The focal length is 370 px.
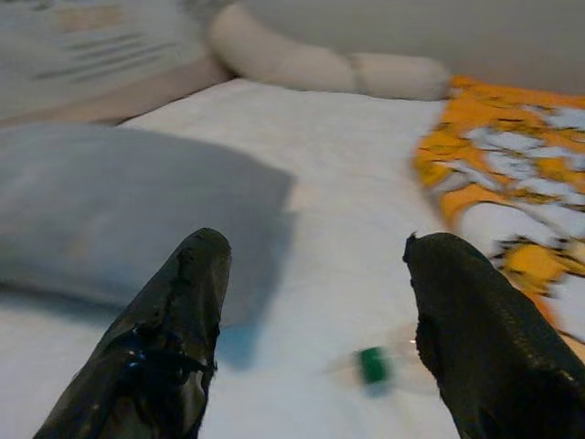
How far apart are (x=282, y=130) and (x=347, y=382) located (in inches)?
24.28

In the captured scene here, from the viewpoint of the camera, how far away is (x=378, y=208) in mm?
565

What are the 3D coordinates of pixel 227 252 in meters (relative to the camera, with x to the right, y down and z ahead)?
(-0.018, 0.010, 0.103)

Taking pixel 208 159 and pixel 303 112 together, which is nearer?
pixel 208 159

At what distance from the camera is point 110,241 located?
31.6 cm

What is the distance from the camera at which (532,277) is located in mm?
390

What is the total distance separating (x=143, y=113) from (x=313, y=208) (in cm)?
58.2

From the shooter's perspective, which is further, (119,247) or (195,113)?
(195,113)

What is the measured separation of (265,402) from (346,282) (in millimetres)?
167

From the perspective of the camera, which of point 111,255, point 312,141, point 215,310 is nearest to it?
point 215,310

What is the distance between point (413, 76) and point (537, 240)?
72.5cm

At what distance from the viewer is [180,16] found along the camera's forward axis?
1028 mm

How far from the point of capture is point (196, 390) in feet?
0.23

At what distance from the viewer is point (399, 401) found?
1.017 ft

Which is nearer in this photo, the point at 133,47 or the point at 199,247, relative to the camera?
the point at 199,247

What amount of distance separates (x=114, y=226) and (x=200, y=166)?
101 millimetres

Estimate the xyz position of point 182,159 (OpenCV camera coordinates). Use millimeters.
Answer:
(-111, -59, 378)

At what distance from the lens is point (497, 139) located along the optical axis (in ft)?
2.54

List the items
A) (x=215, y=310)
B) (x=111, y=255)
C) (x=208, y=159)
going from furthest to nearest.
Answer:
(x=208, y=159) > (x=111, y=255) > (x=215, y=310)

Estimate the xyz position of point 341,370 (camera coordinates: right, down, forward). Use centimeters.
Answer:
(4.5, 13.7, 33.2)

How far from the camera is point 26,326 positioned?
364mm

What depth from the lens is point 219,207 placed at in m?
0.35

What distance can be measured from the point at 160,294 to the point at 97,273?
0.926 ft
